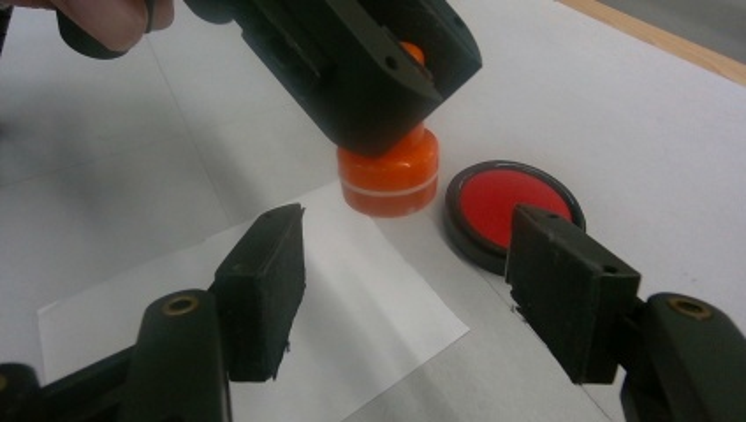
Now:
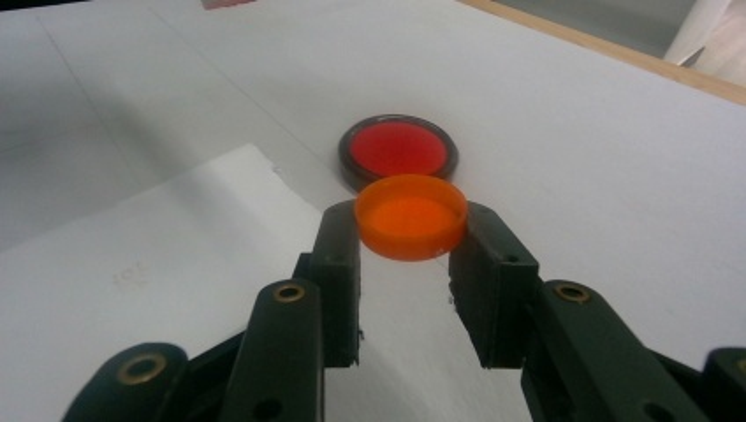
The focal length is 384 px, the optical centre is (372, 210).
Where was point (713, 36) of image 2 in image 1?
out of view
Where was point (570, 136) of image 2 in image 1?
[719, 206]
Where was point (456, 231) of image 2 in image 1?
on the gripper
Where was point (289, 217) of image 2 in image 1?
[385, 279]
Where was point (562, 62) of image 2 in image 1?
[703, 99]
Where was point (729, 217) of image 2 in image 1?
out of view
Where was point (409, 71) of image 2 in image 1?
[518, 96]
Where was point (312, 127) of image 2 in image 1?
hidden
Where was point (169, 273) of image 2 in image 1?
hidden
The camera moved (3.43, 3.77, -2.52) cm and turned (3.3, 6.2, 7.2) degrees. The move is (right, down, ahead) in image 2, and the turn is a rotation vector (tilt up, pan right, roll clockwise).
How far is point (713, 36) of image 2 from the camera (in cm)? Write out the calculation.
Same point in image 1: out of view, so can't triangulate
Estimated depth ≈ 146.1 cm
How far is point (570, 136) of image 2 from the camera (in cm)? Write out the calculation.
Same point in image 1: (719, 206)
Lens distortion: small
Without the rotation = (719, 206) rotated by (-3.3, -6.2, -7.2) degrees = (648, 190)
Disparity in x = 648 - 570 = 78 px
Pixels from centre = 648 - 372 = 276 px
Depth = (focal length * move right - pixels from centre * move ahead) / disparity = (384 * 3.43 - 276 * (-2.52)) / 78 = (1317.12 - (-695.52)) / 78 = 2012.64 / 78 = 25.8 cm
